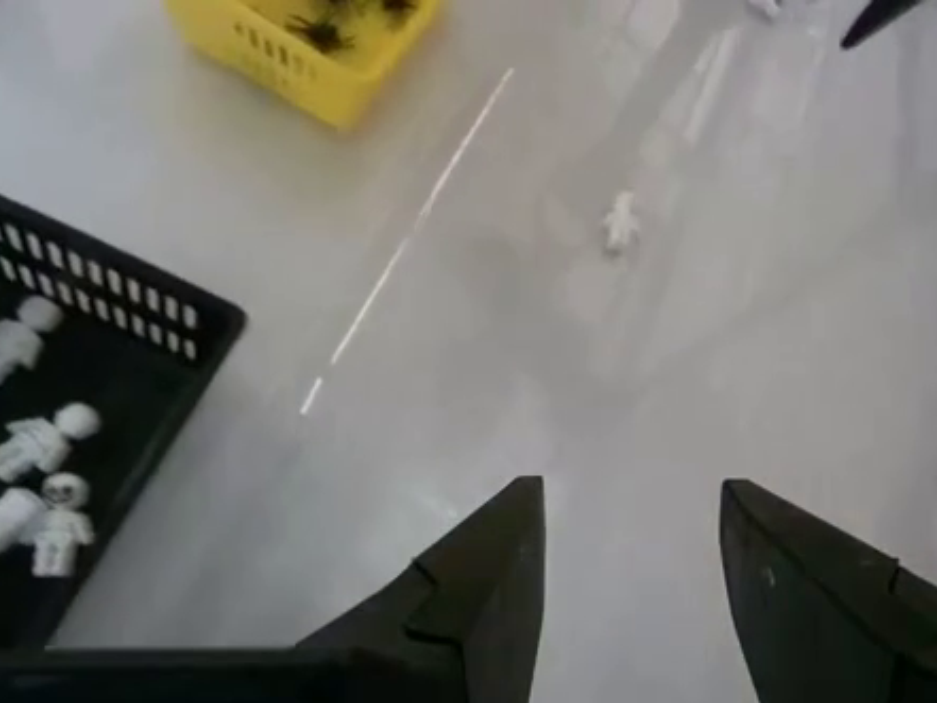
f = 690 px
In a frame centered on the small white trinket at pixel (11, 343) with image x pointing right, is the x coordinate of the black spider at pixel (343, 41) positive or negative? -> Positive.
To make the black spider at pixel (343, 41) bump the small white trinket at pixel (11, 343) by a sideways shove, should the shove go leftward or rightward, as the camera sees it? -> Leftward.
